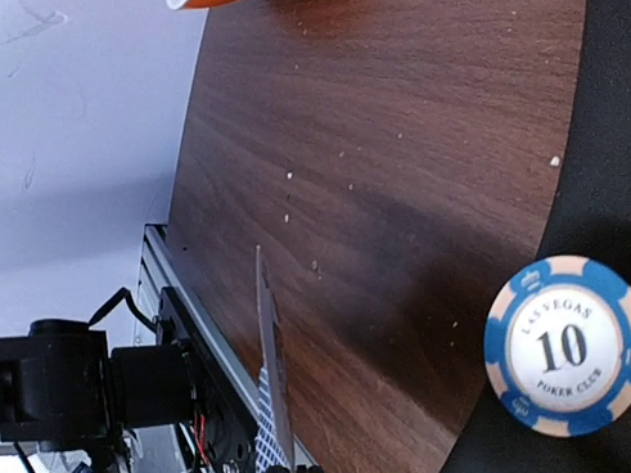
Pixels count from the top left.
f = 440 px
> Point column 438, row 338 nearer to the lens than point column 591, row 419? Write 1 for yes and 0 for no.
0
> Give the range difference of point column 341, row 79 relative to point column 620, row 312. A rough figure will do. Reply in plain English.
Point column 341, row 79 is farther by 0.12 m.
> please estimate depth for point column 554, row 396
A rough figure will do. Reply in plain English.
Approximately 0.08 m.
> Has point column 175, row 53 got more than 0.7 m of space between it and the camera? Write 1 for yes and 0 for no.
0
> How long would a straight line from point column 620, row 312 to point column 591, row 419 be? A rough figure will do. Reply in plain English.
They're about 0.02 m apart.
